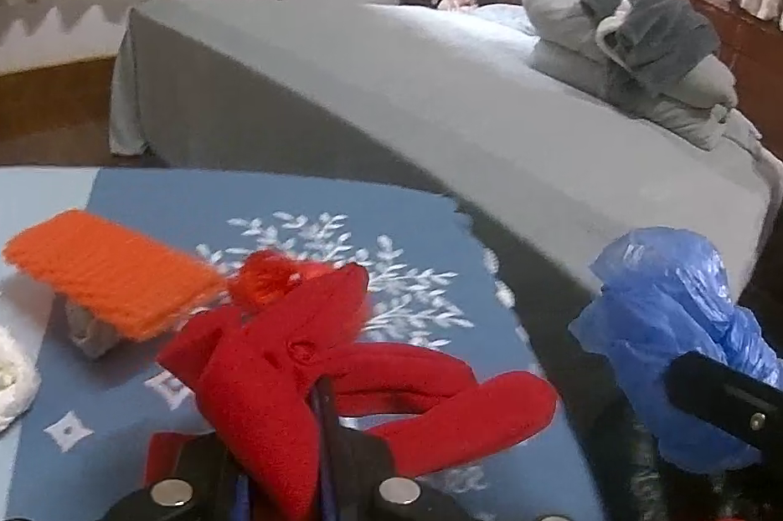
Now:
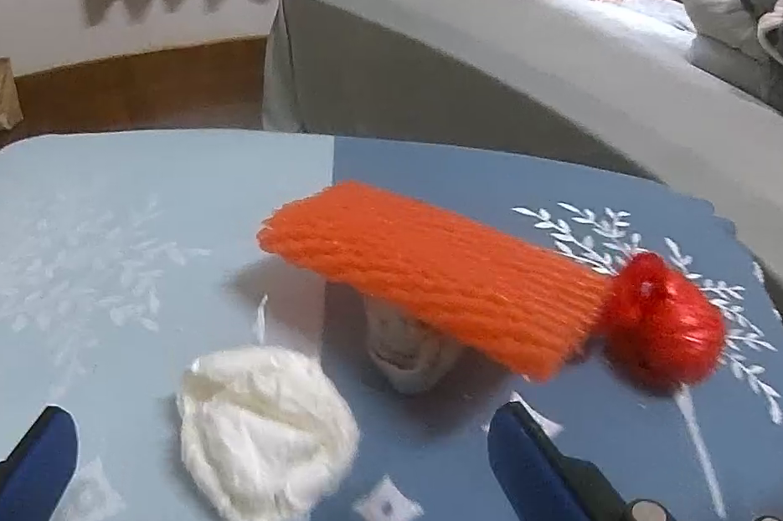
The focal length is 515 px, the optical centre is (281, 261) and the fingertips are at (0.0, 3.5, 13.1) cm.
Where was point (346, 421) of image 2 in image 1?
[22, 365]
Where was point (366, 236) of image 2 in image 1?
[57, 250]
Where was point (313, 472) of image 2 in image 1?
[4, 396]
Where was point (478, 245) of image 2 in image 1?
[130, 252]
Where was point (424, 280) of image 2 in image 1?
[78, 278]
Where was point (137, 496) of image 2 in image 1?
out of view
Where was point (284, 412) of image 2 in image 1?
out of view
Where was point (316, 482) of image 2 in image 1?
[7, 402]
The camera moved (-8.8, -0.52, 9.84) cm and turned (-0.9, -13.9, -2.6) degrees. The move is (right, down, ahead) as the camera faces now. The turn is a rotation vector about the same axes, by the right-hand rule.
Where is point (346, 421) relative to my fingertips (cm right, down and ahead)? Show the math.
Match in image 1: (22, 365)
Lens distortion: too large to triangulate
Depth ≈ 14.3 cm
Right of the camera ≈ 1.9 cm
Down from the camera ≈ 4.6 cm
From the fingertips = (right, down, depth) - fingertips = (1.9, 4.6, 14.3) - (0.0, 3.5, 13.1) = (1.9, 1.1, 1.2) cm
Between the fingers? maybe
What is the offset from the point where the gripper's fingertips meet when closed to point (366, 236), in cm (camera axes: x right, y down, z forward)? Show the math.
Match in image 1: (57, 250)
Lens distortion: too large to triangulate
Depth ≈ 19.4 cm
Right of the camera = (x - centre x) * depth / focal length = (366 - 281) * 19.4 / 515 = 3.2 cm
Down from the camera = (y - centre y) * depth / focal length = (236 - 261) * 19.4 / 515 = -0.9 cm
From the fingertips = (right, down, depth) - fingertips = (3.2, -0.9, 19.4) - (0.0, 3.5, 13.1) = (3.2, -4.4, 6.3) cm
Between the fingers? no
